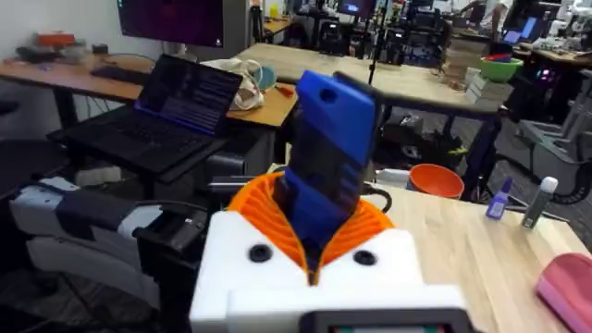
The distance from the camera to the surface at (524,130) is 3.61 meters.
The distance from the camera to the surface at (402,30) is 2.70 meters.
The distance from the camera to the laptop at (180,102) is 1.02 meters.
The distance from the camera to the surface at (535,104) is 4.10 meters.
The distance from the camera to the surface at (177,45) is 2.05 meters.
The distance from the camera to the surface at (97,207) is 0.40 meters.
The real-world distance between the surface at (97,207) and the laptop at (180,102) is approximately 0.68 meters.
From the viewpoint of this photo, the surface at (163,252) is 0.36 meters away.
